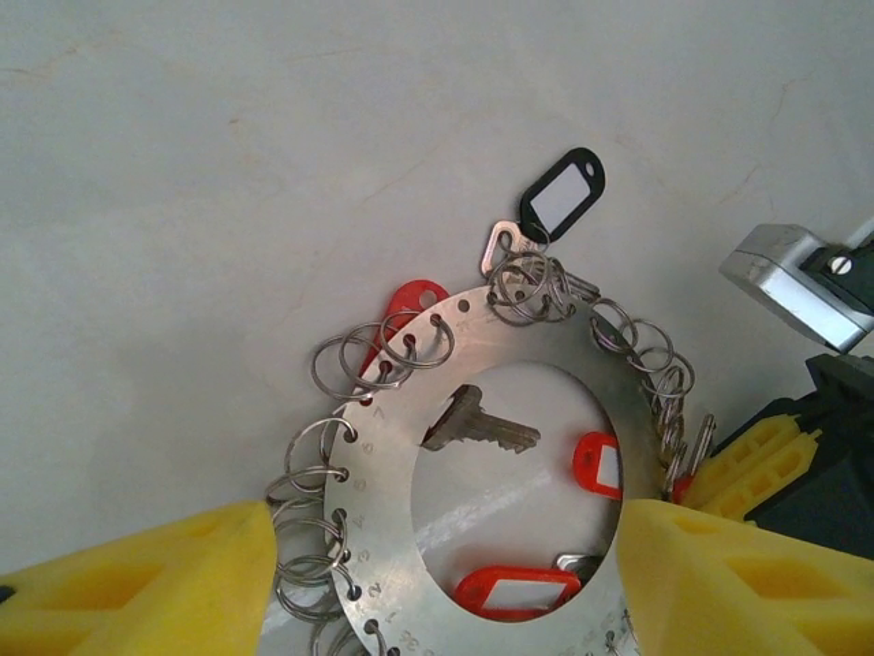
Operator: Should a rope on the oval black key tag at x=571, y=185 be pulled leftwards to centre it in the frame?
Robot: yes
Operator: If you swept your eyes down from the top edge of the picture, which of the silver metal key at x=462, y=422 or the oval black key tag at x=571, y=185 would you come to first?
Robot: the oval black key tag
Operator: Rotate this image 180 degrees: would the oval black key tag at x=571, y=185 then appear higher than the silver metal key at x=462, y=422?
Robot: no
